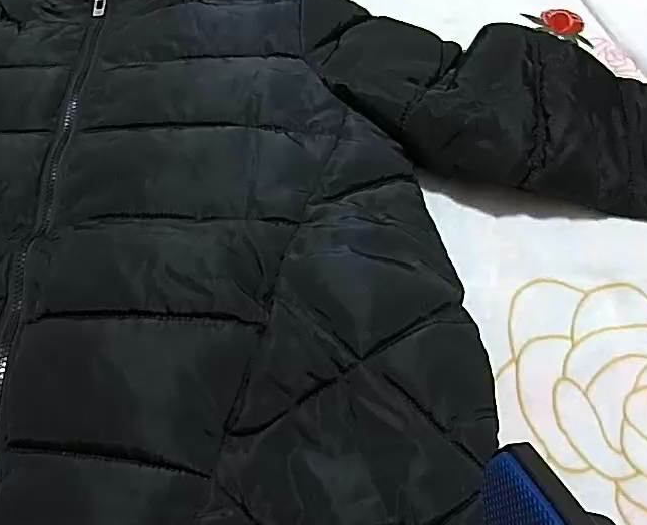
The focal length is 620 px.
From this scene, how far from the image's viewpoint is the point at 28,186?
0.364 metres

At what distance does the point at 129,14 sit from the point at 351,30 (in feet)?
0.608

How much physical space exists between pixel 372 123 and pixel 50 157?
0.219m

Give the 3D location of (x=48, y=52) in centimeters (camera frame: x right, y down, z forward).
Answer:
(-21.4, -17.1, 43.8)

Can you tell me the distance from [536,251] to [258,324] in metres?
0.198

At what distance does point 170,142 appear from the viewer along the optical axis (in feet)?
1.278

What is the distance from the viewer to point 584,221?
1.355 feet

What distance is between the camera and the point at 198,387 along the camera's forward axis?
0.948 ft

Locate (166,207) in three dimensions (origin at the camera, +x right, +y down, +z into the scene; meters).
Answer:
(-0.093, -0.033, 0.359)

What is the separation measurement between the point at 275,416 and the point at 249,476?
32 millimetres

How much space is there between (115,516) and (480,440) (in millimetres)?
172

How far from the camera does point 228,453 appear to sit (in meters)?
0.276

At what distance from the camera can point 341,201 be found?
0.371m

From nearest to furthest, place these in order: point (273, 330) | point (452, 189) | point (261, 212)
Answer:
point (273, 330) → point (261, 212) → point (452, 189)

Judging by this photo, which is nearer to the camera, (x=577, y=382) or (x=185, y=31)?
(x=577, y=382)

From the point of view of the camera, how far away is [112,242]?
337 millimetres

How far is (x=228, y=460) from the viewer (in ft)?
0.898

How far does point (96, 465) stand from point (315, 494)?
10.2cm

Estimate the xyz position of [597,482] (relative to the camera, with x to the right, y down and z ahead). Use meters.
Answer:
(0.155, 0.118, 0.302)

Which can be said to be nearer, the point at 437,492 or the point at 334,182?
the point at 437,492

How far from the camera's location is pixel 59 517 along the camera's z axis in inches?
9.63

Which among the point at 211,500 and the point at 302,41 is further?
the point at 302,41

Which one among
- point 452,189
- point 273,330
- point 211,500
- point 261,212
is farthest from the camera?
point 452,189
